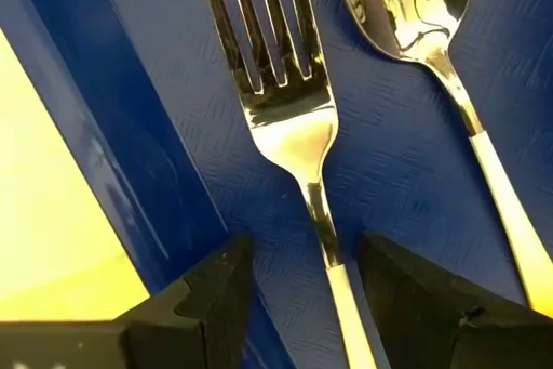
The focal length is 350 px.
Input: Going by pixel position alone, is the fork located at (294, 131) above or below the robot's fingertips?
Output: The fork located at (294, 131) appears above the robot's fingertips in the image.
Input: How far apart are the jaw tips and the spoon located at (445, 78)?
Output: 0.064 m from the fingertips.
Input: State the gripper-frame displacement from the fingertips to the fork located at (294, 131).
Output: 0.005 m to the left, 0.036 m up and 0.005 m forward, relative to the hand.
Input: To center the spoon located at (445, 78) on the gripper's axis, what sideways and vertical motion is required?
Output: The alignment correction needed for the spoon located at (445, 78) in the gripper's own frame is 0.038 m to the right and 0.051 m up.
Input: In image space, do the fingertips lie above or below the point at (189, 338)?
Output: In the image, the fingertips are above the point at (189, 338).
